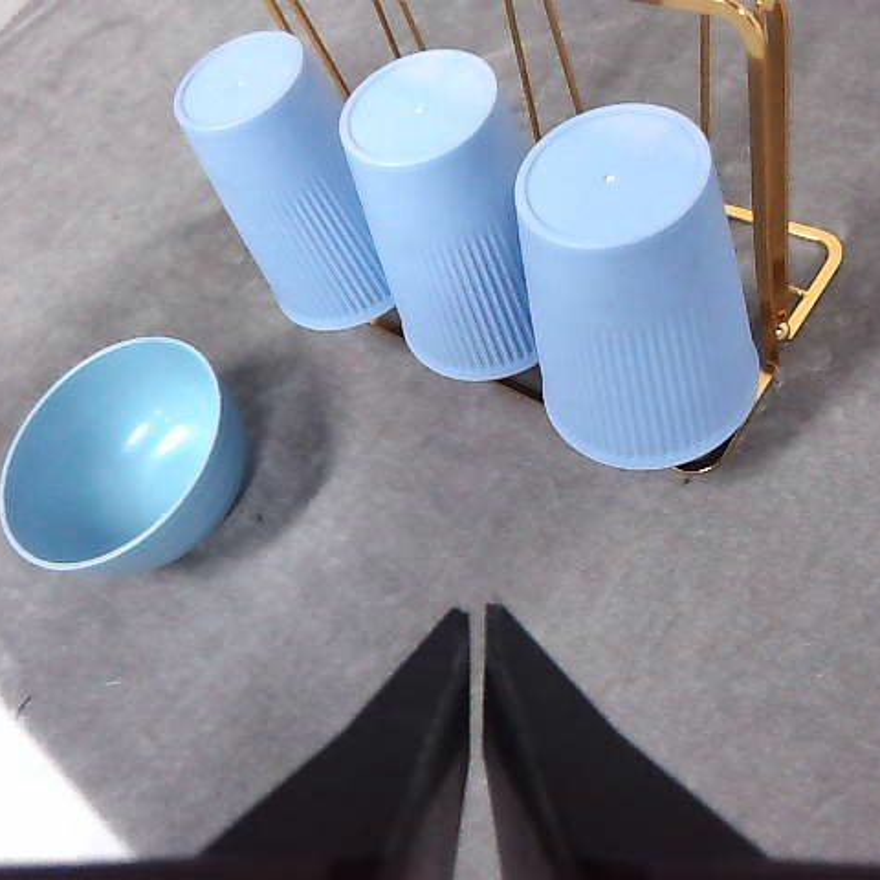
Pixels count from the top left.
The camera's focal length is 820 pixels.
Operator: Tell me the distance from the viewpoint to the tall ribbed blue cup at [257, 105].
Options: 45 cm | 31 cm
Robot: 31 cm
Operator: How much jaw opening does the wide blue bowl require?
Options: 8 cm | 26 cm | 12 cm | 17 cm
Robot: 12 cm
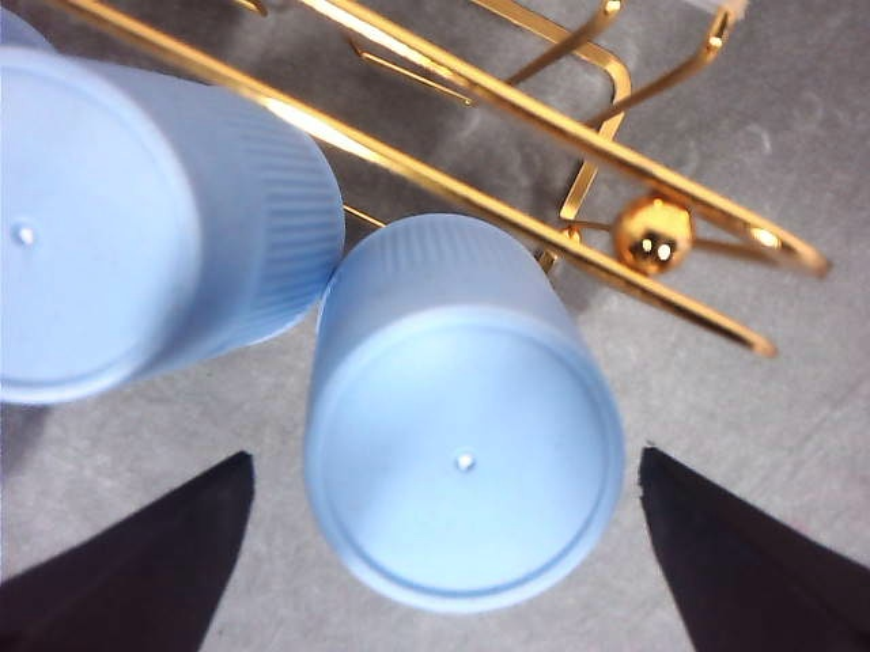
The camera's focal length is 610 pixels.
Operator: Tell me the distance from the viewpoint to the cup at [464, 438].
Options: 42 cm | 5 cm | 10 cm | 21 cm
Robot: 10 cm
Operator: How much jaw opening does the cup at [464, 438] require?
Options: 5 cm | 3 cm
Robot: 5 cm
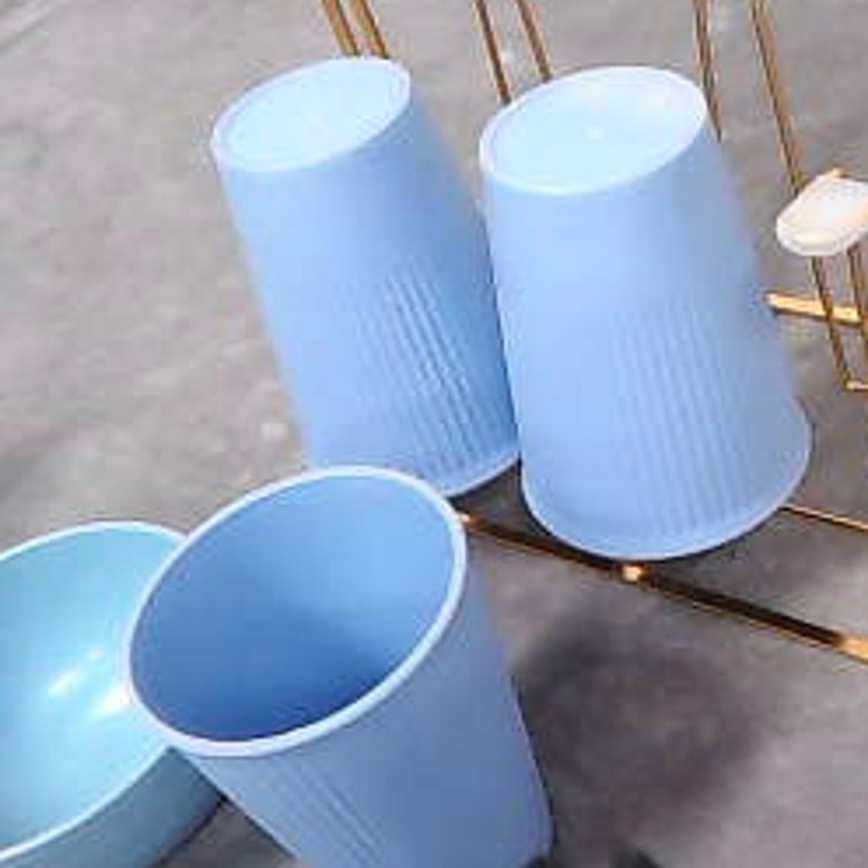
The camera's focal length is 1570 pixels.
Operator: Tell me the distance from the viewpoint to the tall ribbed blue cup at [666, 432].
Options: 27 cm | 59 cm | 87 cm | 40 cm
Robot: 40 cm
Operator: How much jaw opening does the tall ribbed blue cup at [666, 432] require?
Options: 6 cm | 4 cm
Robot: 6 cm
